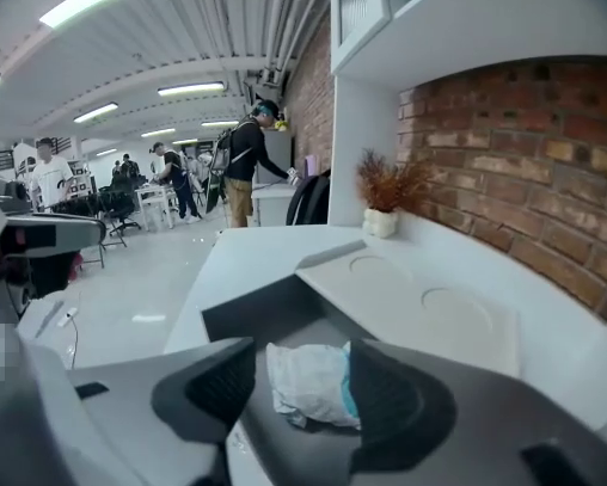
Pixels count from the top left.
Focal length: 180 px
Say the depth of the white packet near (304, 380).
A) 6.2 cm
B) 12.0 cm
C) 3.2 cm
D) 1.6 cm
Answer: B) 12.0 cm
Which one is farther, camera-wise: the surface at (250, 301) or the surface at (386, 246)?
A) the surface at (386, 246)
B) the surface at (250, 301)
Answer: A) the surface at (386, 246)
What's the range from the camera to the surface at (235, 282)?
A) 48.6 cm
B) 31.1 cm
Answer: B) 31.1 cm
For the log: distance between the surface at (386, 246) and the white packet near (304, 380)?
A) 43.8 cm
B) 90.8 cm
Answer: A) 43.8 cm
Based on this photo, what's the distance between the surface at (235, 282) and the surface at (409, 103)?
A) 33.8 cm
B) 52.6 cm
C) 81.8 cm
D) 21.8 cm
Answer: C) 81.8 cm
